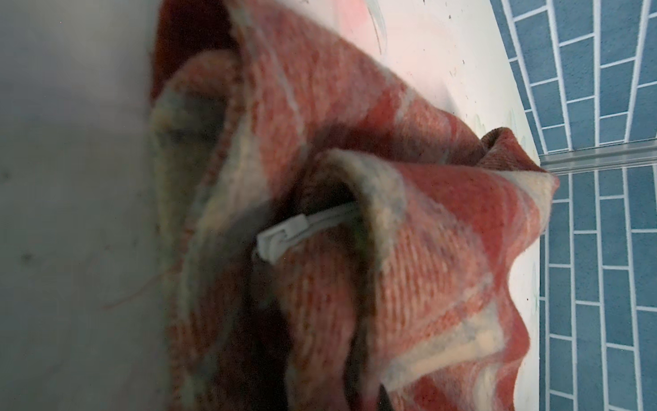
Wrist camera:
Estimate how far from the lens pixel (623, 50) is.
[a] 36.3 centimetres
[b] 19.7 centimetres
a

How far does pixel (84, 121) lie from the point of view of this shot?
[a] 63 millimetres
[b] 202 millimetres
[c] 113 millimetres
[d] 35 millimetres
a

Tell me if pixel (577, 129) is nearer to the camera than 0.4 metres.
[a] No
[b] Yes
a

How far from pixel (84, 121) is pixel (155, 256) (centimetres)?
2.8 centimetres

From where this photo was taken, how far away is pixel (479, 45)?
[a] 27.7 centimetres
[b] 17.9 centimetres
a

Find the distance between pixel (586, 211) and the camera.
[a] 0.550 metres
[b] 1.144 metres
a

